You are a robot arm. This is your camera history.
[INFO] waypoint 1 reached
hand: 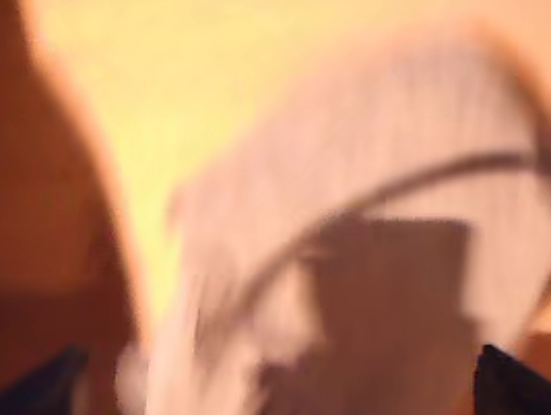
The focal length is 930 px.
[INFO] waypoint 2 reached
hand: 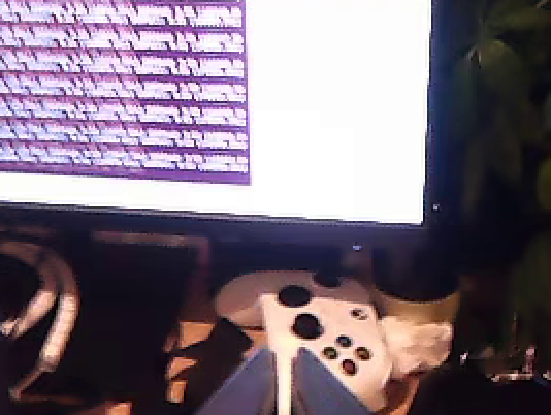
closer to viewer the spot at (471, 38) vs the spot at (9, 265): the spot at (471, 38)
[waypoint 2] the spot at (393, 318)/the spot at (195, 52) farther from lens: the spot at (393, 318)
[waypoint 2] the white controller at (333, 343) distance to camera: 577 mm
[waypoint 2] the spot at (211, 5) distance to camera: 512 mm
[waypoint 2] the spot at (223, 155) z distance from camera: 551 mm
